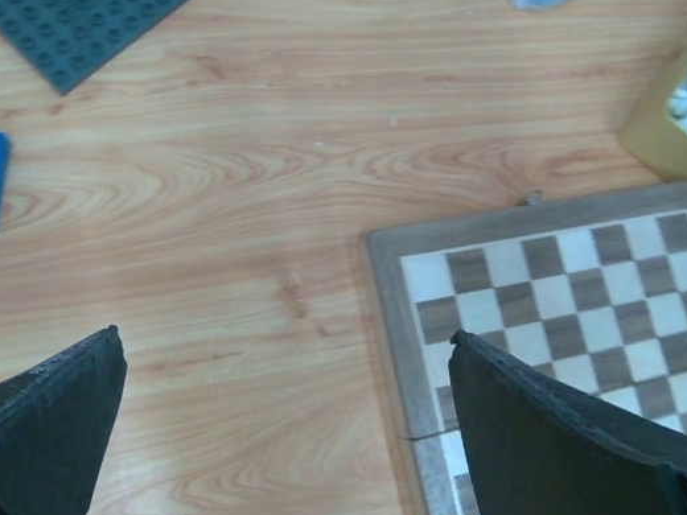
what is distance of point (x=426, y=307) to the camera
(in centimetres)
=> 40.1 cm
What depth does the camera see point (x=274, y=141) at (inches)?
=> 16.6 in
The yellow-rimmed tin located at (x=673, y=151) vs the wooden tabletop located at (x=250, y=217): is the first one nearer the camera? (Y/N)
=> N
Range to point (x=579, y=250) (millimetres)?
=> 444 mm
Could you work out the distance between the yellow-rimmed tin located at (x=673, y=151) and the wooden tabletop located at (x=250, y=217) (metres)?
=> 0.342 m
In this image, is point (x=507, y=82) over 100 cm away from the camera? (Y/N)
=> N
